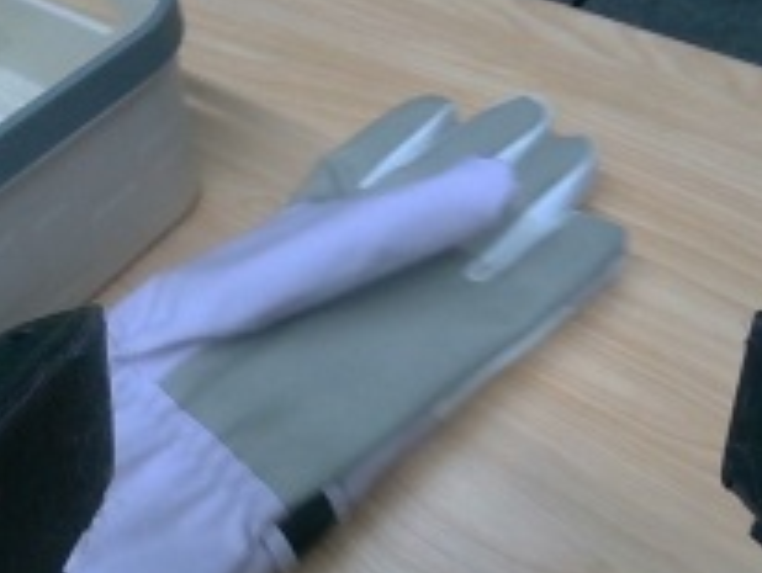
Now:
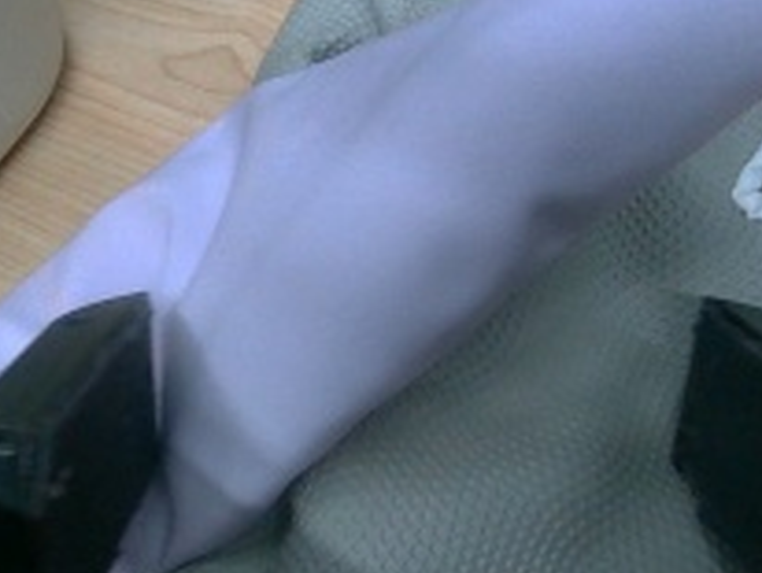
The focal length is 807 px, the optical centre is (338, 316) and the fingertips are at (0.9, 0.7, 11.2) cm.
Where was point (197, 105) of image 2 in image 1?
[252, 220]
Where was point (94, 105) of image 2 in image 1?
[206, 216]
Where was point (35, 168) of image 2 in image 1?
[176, 239]
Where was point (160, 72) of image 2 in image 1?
[240, 204]
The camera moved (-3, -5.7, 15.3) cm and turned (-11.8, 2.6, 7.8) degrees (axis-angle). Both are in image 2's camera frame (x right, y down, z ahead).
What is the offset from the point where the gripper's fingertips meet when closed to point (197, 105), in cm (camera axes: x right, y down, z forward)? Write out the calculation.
In image 1: (252, 220)
Lens distortion: too large to triangulate
Estimated depth ≈ 14.9 cm
Right of the camera = (x - centre x) × depth / focal length = (197 - 338) × 14.9 / 807 = -2.6 cm
Down from the camera = (y - centre y) × depth / focal length = (105 - 316) × 14.9 / 807 = -3.9 cm
Offset = (right, down, depth) - fingertips = (-2.6, -3.9, 14.9) - (0.9, 0.7, 11.2) = (-3.5, -4.6, 3.7) cm
Would the fingertips close on that exact spot? no
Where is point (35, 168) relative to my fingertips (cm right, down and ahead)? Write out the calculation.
In image 1: (176, 239)
Lens distortion: small
Without the rotation = (176, 239) rotated by (11.8, -2.6, -7.8) degrees = (109, 91)
Shift in y = 91 - 168 = -77 px
Pixels from centre = 91 - 316 = -225 px
Depth = (focal length × move down - pixels from centre × move ahead) / shift = (807 × (-5.7) - (-225) × 15.3) / (-77) = (-4599.9 - (-3442.5)) / (-77) = -1157.4 / (-77) = 15.0 cm
Right of the camera = (x - centre x) × depth / focal length = (35 - 338) × 15.0 / 807 = -5.6 cm
Down from the camera = (y - centre y) × depth / focal length = (168 - 316) × 15.0 / 807 = -2.8 cm
Offset = (right, down, depth) - fingertips = (-5.6, -2.8, 15.0) - (0.9, 0.7, 11.2) = (-6.5, -3.5, 3.8) cm
Would the fingertips close on that exact spot? no
